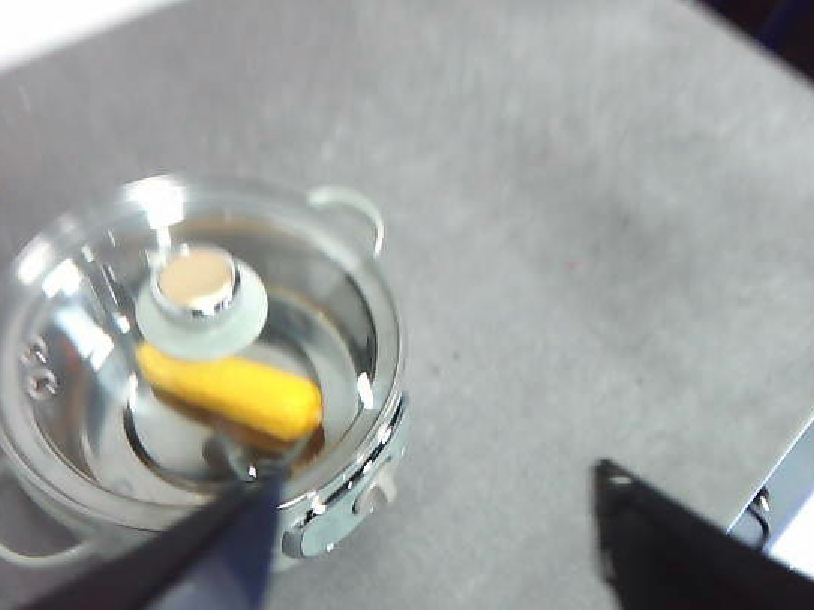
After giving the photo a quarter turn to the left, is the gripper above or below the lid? Above.
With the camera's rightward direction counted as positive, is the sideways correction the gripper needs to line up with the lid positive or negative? Negative.
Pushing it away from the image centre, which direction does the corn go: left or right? Left.
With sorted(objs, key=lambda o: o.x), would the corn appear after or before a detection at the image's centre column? Before.
